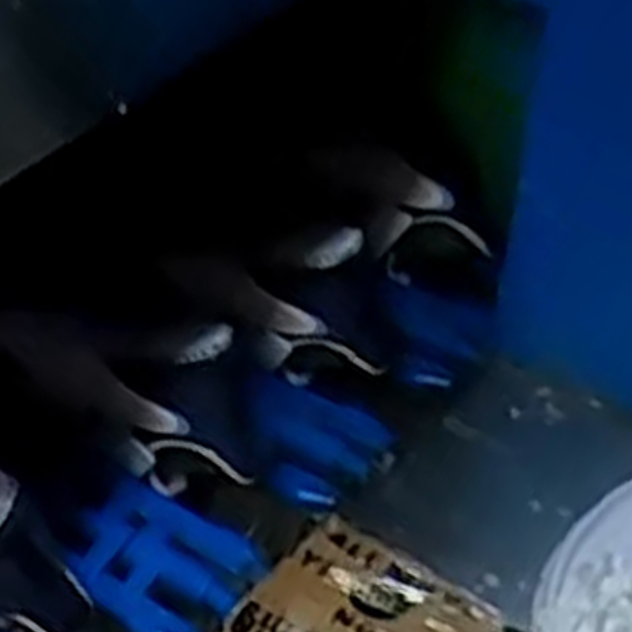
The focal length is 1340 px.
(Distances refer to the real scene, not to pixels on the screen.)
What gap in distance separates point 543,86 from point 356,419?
9.65 inches

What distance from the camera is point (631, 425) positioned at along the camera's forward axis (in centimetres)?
85.4

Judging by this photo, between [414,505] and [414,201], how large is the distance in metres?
0.292

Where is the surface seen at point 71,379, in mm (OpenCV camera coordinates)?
(-158, 41, 858)

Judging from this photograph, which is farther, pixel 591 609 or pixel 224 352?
pixel 224 352

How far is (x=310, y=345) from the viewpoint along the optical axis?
0.914 meters

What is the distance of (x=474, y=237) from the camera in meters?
1.018

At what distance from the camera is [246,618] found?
718 mm

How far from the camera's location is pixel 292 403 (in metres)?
0.893

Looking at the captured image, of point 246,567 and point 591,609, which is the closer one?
point 591,609

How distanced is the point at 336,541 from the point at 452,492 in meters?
0.085

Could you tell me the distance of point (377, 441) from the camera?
0.884 m

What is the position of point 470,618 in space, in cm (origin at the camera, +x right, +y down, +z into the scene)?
(8.4, 16.4, 72.8)

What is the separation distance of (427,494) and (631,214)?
0.306 meters

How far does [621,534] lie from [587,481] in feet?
0.281

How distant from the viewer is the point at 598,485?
82.1cm

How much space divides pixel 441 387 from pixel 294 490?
0.474 ft

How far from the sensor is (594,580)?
71.6cm

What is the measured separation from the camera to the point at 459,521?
0.788 m

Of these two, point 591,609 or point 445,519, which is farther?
point 445,519

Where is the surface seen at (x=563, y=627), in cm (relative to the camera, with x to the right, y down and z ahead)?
(12.5, 15.8, 68.0)
